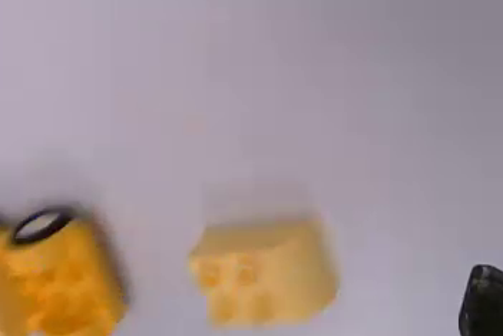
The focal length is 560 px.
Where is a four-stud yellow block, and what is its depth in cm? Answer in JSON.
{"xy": [264, 274], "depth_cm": 19.9}
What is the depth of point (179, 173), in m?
0.224
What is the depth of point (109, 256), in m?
0.256
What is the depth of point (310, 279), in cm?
20.2
